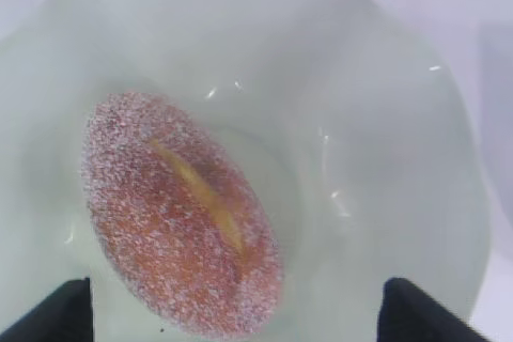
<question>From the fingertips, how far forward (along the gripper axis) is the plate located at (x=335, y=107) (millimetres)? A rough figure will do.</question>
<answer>~130 mm.</answer>
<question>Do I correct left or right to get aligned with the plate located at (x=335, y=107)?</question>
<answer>Right.</answer>
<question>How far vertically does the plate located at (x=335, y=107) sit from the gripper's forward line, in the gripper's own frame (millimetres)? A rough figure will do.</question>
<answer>18 mm up.</answer>
